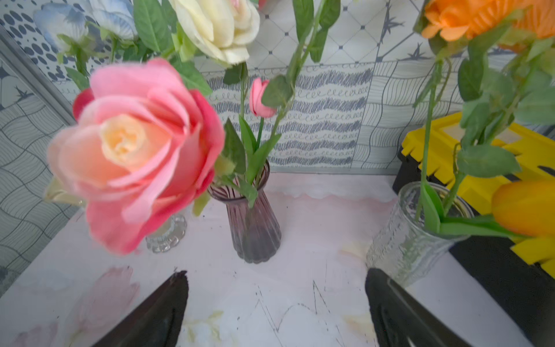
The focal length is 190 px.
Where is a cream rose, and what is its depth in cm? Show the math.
Location: (220, 24)
Endpoints: (184, 32), (257, 32)
Apparent size = 257 - 184 = 73 px
Physical size ≈ 5.9 cm
Distance from the camera = focal length × physical size / apparent size = 190 × 5.9 / 73 = 15.4 cm
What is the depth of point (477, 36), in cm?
16.6
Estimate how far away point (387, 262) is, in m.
0.304
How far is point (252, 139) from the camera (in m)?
0.281
